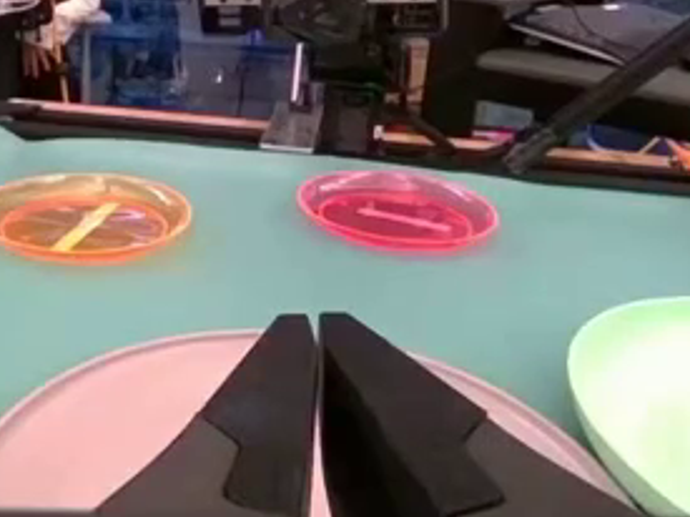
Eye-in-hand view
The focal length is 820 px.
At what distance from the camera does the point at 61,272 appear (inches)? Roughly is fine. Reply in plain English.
The depth of the point at 61,272 is 20 in.
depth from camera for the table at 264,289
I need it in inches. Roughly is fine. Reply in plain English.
The camera sees the table at 264,289 at a depth of 21 in.
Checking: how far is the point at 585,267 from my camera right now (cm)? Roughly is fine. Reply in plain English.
Relative to the camera, the point at 585,267 sits at a depth of 62 cm.
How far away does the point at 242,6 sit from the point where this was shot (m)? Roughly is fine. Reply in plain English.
The point at 242,6 sits 0.58 m from the camera.
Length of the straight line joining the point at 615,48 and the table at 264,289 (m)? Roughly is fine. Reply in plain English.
The distance from the point at 615,48 to the table at 264,289 is 0.73 m.
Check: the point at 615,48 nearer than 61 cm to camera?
no
